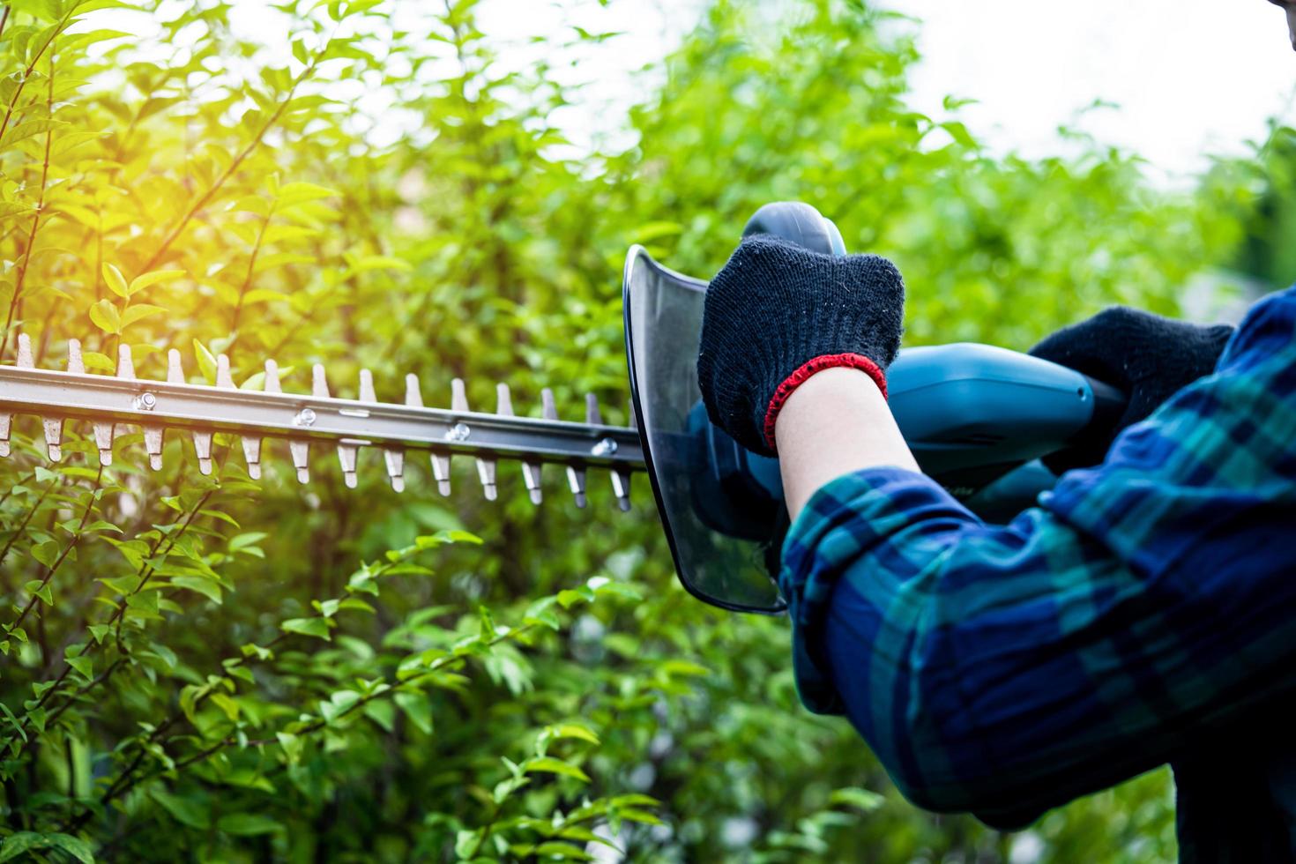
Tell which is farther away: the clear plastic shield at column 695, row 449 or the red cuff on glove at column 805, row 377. The clear plastic shield.
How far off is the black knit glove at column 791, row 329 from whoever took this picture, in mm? 805 millimetres.
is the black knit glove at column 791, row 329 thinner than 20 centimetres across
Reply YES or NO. YES.
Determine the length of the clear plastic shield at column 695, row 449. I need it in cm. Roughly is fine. 23 centimetres.
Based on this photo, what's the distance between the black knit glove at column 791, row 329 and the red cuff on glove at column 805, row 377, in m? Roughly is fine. 0.03 metres.
